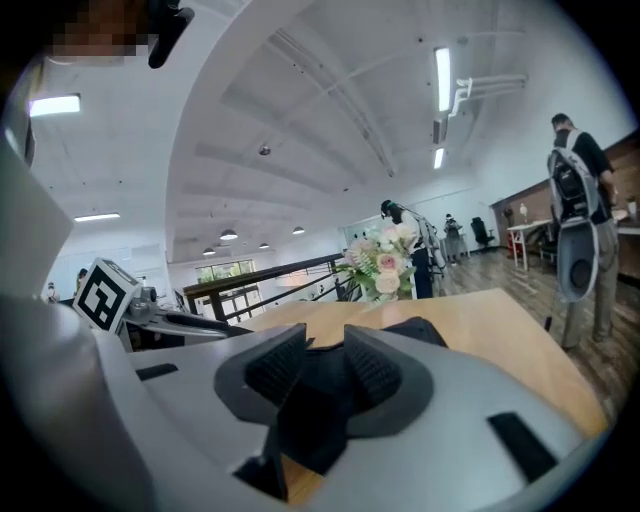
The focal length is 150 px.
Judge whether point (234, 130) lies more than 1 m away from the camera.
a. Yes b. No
a
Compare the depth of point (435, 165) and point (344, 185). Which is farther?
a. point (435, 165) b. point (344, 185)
b
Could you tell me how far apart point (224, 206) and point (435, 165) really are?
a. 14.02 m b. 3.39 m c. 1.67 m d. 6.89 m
d
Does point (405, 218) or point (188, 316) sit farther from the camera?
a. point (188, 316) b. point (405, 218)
b
